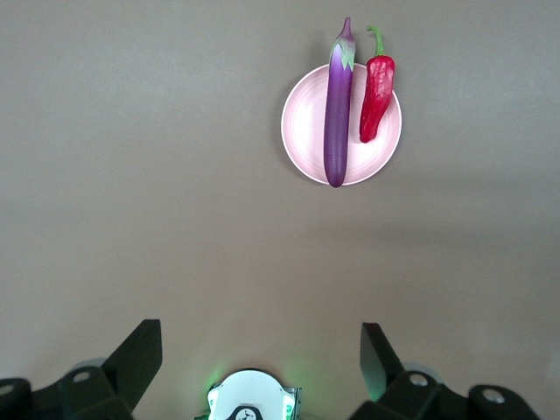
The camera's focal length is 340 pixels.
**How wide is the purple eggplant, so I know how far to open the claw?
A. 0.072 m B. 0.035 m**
B

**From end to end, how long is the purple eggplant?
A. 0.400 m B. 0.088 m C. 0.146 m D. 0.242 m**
D

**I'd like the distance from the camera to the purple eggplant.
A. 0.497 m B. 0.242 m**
A

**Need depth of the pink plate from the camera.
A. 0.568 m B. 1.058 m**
A

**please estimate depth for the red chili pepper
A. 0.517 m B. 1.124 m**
A

